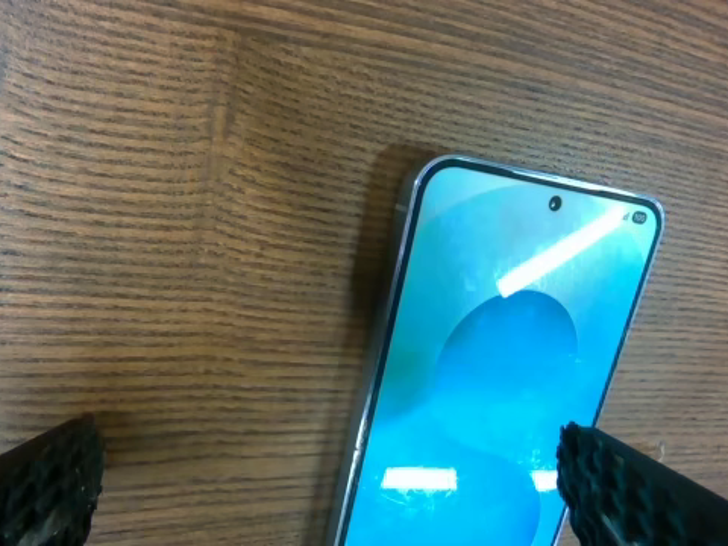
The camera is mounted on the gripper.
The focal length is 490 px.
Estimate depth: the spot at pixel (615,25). 0.120 meters
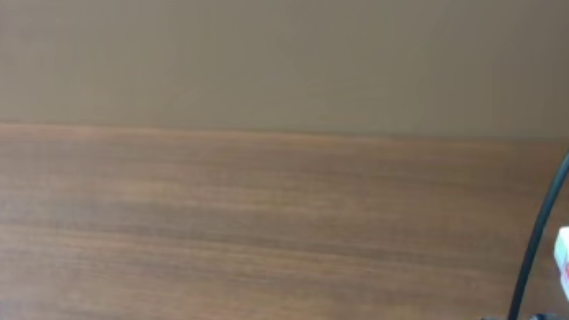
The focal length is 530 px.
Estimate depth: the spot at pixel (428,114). 0.622 meters
